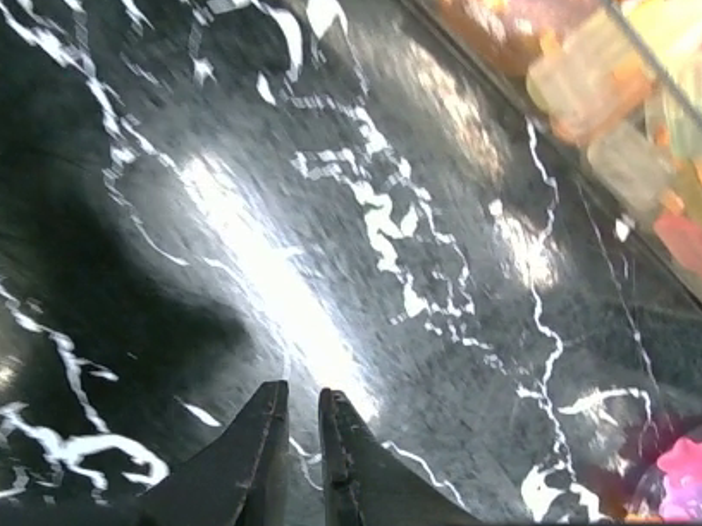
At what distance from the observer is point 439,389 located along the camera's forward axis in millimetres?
204

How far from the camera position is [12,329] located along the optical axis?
155 millimetres

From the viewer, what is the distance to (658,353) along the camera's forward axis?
9.32 inches

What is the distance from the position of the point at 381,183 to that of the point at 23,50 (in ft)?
0.30

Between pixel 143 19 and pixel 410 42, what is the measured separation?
68 millimetres

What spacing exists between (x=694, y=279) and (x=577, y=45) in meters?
0.10

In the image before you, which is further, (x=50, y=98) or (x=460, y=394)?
(x=460, y=394)

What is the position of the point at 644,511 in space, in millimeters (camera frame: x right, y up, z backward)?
(107, -91, -243)

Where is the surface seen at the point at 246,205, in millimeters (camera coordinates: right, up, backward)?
(-27, 15, -172)

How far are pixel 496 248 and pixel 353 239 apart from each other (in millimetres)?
46

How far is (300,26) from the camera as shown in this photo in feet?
0.56

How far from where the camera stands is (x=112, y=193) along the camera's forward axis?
15.9 cm

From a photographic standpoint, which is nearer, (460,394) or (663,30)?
(663,30)

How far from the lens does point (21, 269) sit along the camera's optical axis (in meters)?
0.15

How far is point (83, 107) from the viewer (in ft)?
0.51

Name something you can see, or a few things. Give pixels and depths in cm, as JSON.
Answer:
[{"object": "table", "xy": [19, 157], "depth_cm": 15.0}]

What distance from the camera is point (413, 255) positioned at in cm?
19.3

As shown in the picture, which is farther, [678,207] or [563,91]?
[678,207]
